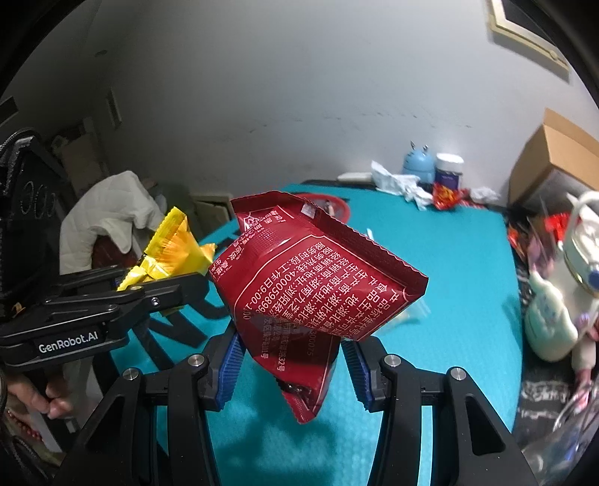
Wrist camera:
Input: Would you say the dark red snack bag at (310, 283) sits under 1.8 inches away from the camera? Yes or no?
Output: No
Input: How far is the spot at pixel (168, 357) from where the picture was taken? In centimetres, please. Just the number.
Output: 25.4
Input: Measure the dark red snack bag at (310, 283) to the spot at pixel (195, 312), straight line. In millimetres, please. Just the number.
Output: 307
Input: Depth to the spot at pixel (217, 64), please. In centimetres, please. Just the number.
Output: 60.7
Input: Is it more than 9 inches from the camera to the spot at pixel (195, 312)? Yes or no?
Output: Yes
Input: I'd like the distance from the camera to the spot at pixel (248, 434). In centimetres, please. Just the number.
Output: 17.0
